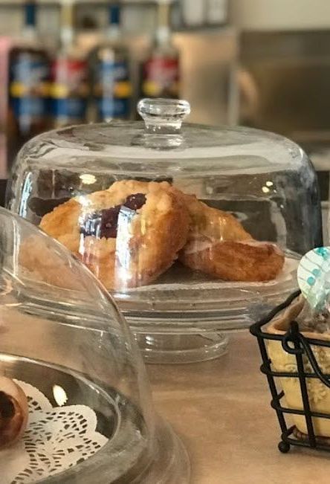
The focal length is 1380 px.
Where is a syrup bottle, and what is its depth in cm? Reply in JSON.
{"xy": [110, 74], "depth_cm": 298.5}
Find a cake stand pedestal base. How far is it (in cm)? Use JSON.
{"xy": [181, 346], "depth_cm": 132.0}
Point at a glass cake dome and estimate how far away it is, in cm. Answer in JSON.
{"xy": [175, 219], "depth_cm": 128.2}
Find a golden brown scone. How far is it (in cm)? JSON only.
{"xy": [123, 230], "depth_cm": 128.8}
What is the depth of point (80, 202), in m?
1.324
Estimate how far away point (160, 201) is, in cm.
128.9
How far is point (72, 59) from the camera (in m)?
2.954
